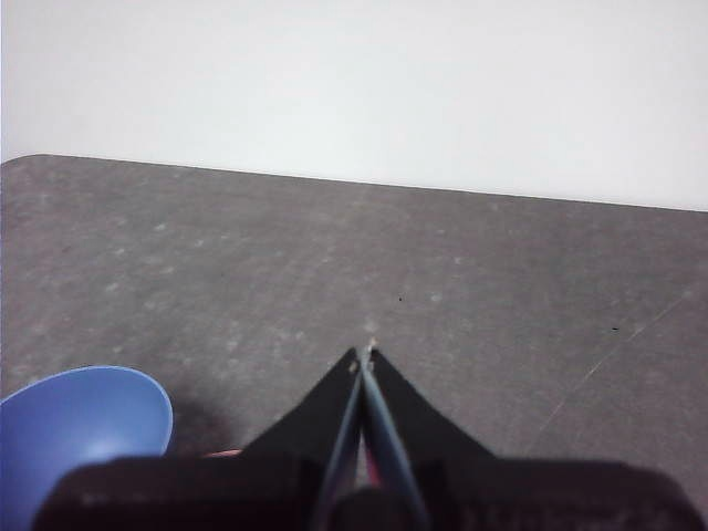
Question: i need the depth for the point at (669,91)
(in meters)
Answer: 0.657 meters.

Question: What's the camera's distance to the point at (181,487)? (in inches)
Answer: 2.1 inches.

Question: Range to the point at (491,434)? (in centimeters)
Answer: 42.4 centimeters.

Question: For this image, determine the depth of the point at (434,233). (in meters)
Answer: 0.690 meters.

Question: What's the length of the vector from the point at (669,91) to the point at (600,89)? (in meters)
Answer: 0.086 meters.

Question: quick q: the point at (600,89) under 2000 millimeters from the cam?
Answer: Yep.

